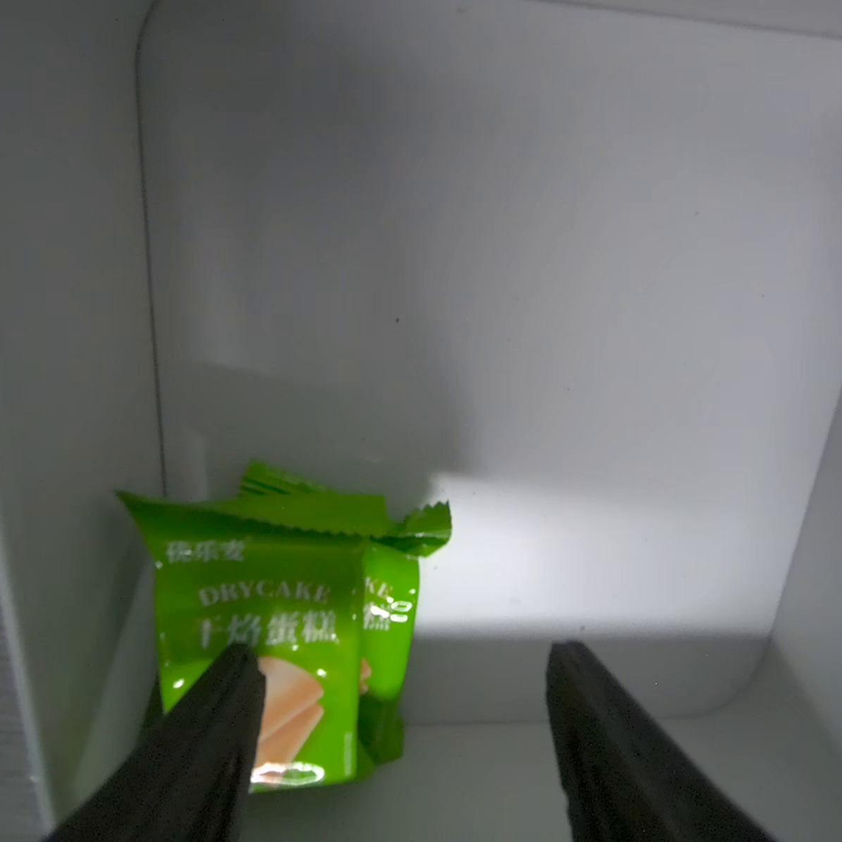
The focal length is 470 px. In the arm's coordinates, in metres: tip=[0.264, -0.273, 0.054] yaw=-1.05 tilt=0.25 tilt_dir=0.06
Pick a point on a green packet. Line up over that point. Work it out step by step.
Green packet: at (417, 536)
Where the gripper would land: (382, 636)
Offset right in the image ≈ 0.008 m
Offset up in the image ≈ 0.021 m
Image right, in the arm's axes = (cos(yaw), sin(yaw)) = (cos(-1.05), sin(-1.05)) = (0.498, -0.867)
Image up, in the arm's axes = (-sin(yaw), cos(yaw)) = (0.867, 0.498)
Move = offset right * image right + offset up * image up = 0.008 * (0.498, -0.867) + 0.021 * (0.867, 0.498) = (0.022, 0.004) m
Goal = tip + move = (0.264, -0.273) + (0.022, 0.004) = (0.286, -0.269) m
Distance to move = sqrt(0.022^2 + 0.004^2) = 0.022 m
Already lined up (within 0.02 m)? 0.022 >= 0.02, so no
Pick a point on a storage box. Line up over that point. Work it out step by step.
Storage box: at (549, 264)
Where the gripper would land: (382, 636)
Offset right in the image ≈ 0.042 m
Offset up in the image ≈ 0.076 m
Image right, in the arm's axes = (cos(yaw), sin(yaw)) = (cos(-1.05), sin(-1.05)) = (0.498, -0.867)
Image up, in the arm's axes = (-sin(yaw), cos(yaw)) = (0.867, 0.498)
Move = offset right * image right + offset up * image up = 0.042 * (0.498, -0.867) + 0.076 * (0.867, 0.498) = (0.087, 0.001) m
Goal = tip + move = (0.264, -0.273) + (0.087, 0.001) = (0.351, -0.272) m
Distance to move = sqrt(0.087^2 + 0.001^2) = 0.087 m
Already lined up (within 0.02 m)? 0.087 >= 0.02, so no
